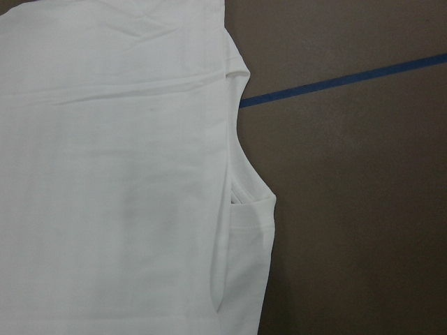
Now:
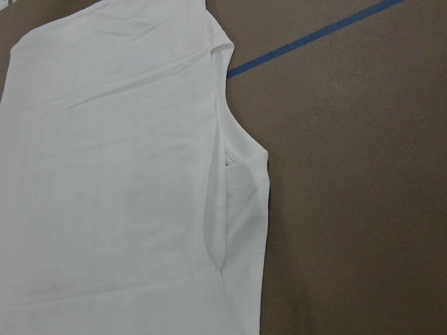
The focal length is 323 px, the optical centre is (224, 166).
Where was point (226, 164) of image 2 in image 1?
[232, 201]
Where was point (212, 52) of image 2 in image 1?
[227, 76]
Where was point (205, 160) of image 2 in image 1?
[210, 194]
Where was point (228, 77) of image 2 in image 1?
[241, 108]
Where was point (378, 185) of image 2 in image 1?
[379, 250]
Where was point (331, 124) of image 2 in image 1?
[341, 180]
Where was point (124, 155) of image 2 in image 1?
[122, 170]
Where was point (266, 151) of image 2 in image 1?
[274, 196]
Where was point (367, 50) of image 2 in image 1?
[382, 110]
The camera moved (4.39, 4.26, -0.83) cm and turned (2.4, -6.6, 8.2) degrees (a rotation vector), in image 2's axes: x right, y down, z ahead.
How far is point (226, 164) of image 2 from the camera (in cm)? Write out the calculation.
Match in image 1: (232, 201)
Lens distortion: small
Corrected for the turn = (232, 201) rotated by (-2.4, 6.6, -8.2) degrees = (276, 211)
Parallax in x = 276 − 226 = 50 px
Pixels from centre = 276 − 224 = 52 px
Depth = (focal length × move right − pixels from centre × move ahead) ÷ parallax = (323 × 4.39 − 52 × (-0.83)) ÷ 50 = (1417.97 − (-43.16)) ÷ 50 = 1461.13 ÷ 50 = 29.2 cm
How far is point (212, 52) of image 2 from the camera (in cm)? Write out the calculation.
Match in image 1: (227, 76)
Lens distortion: small
Corrected for the turn = (227, 76) rotated by (-2.4, 6.6, -8.2) degrees = (252, 88)
Parallax in x = 252 − 212 = 40 px
Pixels from centre = 252 − 224 = 28 px
Depth = (focal length × move right − pixels from centre × move ahead) ÷ parallax = (323 × 4.39 − 28 × (-0.83)) ÷ 40 = (1417.97 − (-23.24)) ÷ 40 = 1441.21 ÷ 40 = 36.0 cm
